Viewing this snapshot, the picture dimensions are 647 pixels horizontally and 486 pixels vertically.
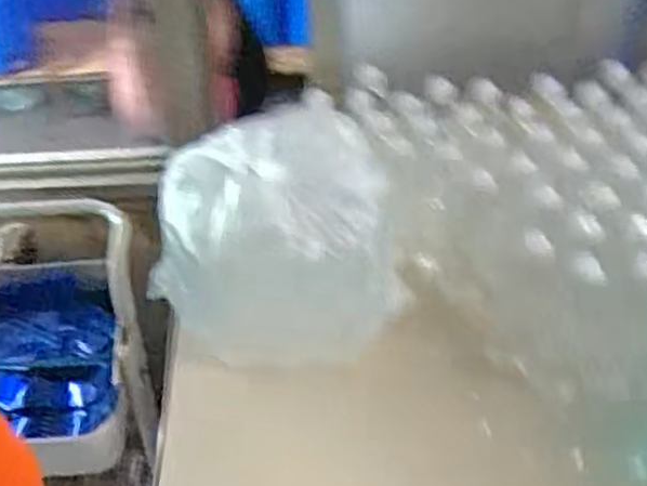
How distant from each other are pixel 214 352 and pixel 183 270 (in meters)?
0.114

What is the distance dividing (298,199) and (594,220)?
0.307m

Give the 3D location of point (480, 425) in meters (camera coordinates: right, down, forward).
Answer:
(0.180, 0.210, 0.925)

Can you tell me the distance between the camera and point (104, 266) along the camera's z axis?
105.5cm

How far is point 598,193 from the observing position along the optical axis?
34.65 inches

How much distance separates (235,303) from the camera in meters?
0.865

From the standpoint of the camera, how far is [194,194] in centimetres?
84.1

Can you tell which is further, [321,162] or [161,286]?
[161,286]

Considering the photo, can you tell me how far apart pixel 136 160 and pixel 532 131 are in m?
0.653

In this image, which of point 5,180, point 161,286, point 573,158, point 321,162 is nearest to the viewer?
point 321,162

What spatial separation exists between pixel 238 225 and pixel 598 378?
446 millimetres

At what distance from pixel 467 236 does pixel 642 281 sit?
6.89 inches

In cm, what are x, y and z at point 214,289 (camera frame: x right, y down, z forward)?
(-11.8, 5.0, 85.3)

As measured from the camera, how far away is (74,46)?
272.4 centimetres

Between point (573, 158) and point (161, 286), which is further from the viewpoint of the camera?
point (161, 286)

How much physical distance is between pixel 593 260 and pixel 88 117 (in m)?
2.369

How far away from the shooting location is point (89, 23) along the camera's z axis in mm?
2753

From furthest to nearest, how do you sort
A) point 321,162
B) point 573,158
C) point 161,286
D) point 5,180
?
1. point 5,180
2. point 161,286
3. point 573,158
4. point 321,162

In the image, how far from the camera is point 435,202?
0.860m

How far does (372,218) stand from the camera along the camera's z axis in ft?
2.796

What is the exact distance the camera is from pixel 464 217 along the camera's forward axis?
0.853 metres

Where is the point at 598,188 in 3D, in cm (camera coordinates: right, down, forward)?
(29.8, -5.9, 88.1)

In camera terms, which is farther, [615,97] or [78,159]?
[78,159]
